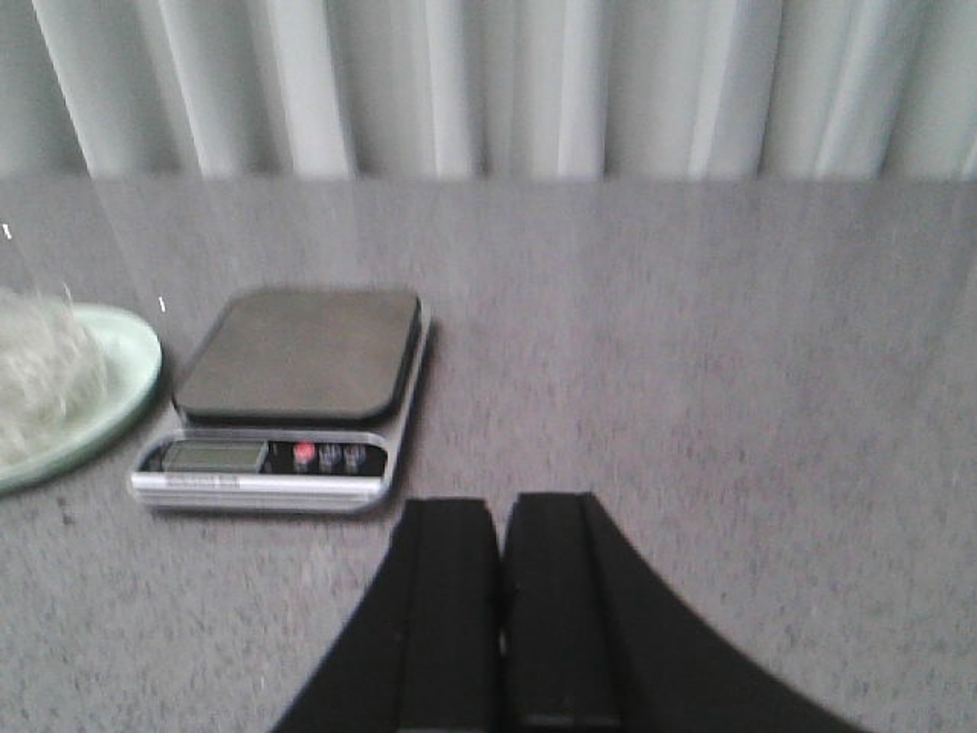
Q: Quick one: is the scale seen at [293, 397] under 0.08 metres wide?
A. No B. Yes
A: A
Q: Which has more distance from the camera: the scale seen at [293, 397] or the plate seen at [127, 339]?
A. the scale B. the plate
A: B
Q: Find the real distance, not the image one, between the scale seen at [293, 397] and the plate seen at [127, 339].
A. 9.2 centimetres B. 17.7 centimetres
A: B
